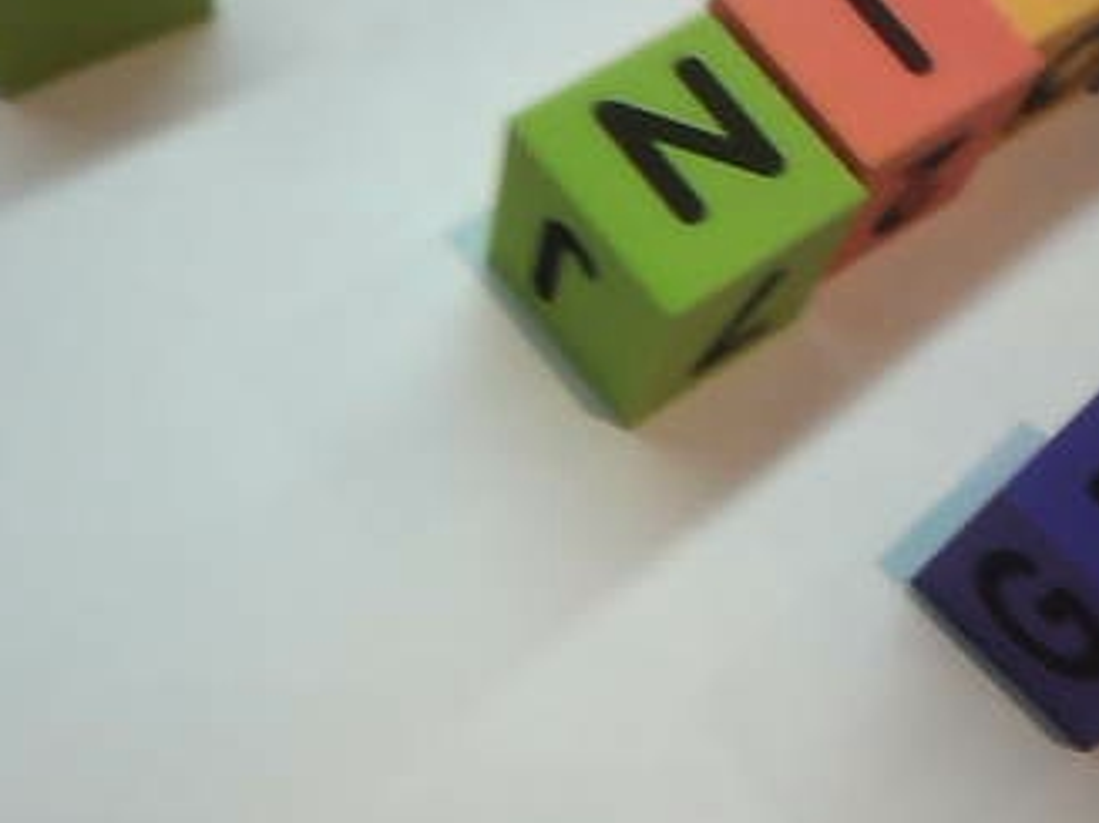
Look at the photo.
Q1. What width must the gripper clear to close on the green block at pixel (673, 203)? A rough figure will do.
A1. around 7 cm

Q2. Looking at this photo, what's the depth of the green block at pixel (673, 203)? A rough figure will do.
A2. around 28 cm

